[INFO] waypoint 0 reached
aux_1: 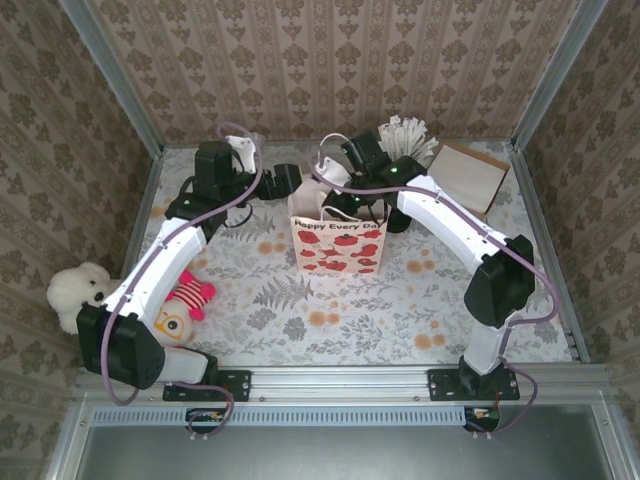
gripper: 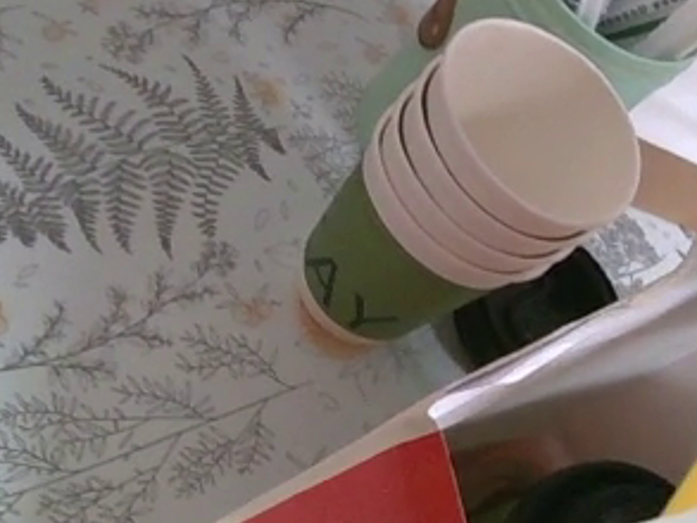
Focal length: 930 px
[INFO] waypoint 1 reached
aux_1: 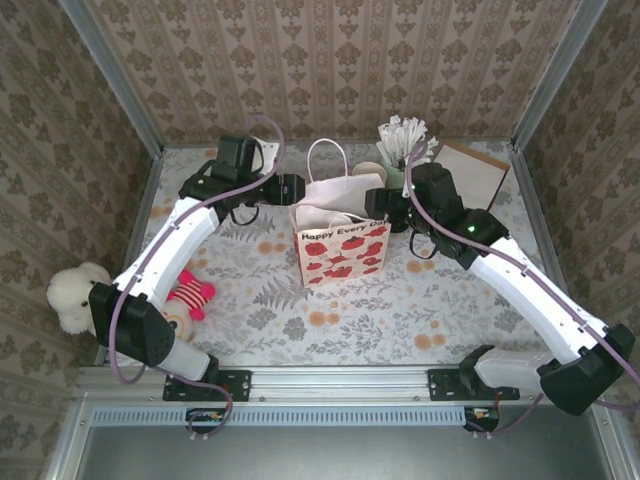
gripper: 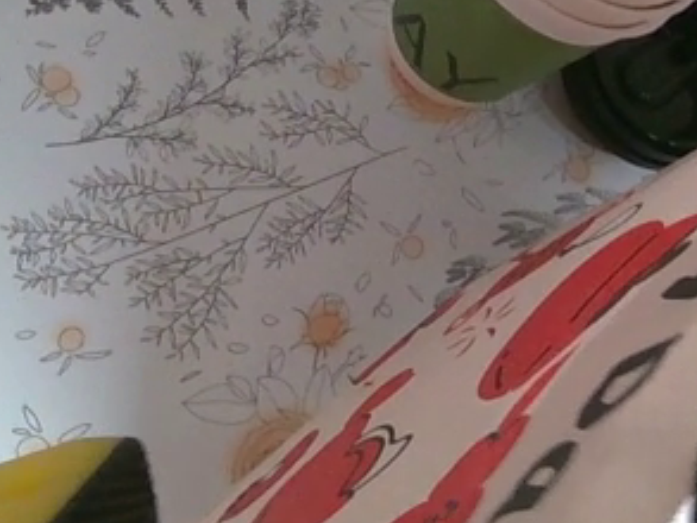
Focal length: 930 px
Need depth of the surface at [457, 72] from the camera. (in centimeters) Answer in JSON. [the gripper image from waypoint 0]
{"result_cm": 33.2}
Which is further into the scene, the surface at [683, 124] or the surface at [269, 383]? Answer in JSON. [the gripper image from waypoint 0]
{"result": "surface at [683, 124]"}
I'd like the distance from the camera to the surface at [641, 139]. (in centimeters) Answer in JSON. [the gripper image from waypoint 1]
{"result_cm": 38.9}
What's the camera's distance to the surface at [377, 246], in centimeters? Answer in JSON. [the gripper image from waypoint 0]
{"result_cm": 36.8}
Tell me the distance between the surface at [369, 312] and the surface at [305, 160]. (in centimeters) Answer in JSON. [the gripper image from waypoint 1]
{"result_cm": 6.5}
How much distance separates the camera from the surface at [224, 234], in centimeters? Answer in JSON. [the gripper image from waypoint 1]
{"result_cm": 35.2}
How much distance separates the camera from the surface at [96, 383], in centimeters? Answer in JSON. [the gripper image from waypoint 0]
{"result_cm": 38.1}
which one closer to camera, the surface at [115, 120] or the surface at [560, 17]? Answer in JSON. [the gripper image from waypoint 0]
{"result": "surface at [560, 17]"}
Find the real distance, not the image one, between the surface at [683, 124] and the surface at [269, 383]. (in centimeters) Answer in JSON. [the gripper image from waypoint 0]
{"result_cm": 32.1}
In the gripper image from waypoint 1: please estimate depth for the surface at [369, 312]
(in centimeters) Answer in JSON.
{"result_cm": 36.5}
